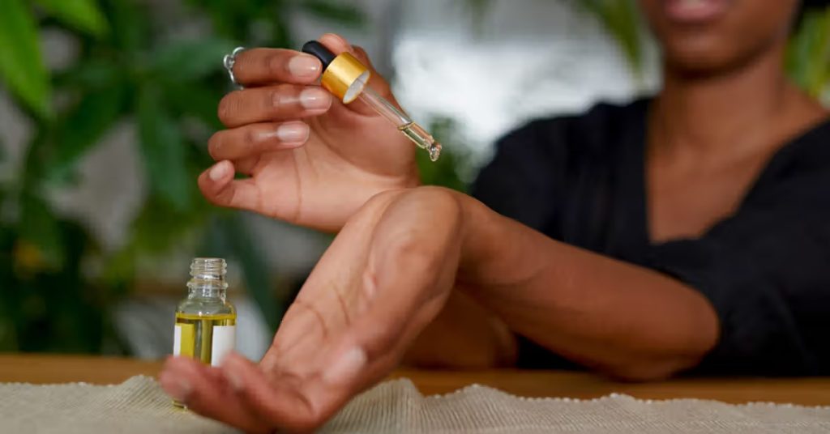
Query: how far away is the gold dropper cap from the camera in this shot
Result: Estimated at 24.6 inches.
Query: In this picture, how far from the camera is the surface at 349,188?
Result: I'd estimate 26.9 inches.
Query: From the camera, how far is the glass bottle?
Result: Around 25.1 inches.
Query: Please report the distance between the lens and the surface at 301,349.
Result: 22.0 inches, roughly.
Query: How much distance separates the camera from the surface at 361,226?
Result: Close to 23.6 inches.
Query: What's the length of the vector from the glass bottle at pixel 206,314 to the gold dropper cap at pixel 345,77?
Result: Approximately 5.1 inches.
